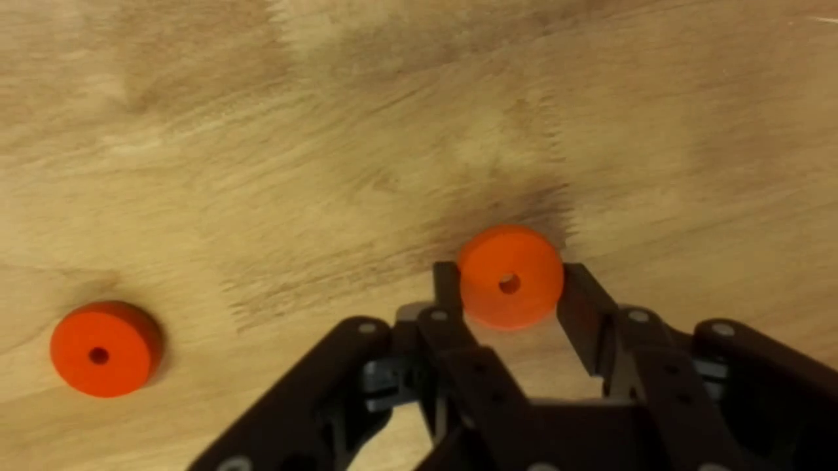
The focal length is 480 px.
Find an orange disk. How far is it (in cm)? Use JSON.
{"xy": [106, 344], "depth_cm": 17.4}
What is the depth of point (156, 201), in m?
0.171
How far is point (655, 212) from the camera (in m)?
0.181
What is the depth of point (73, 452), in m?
0.197
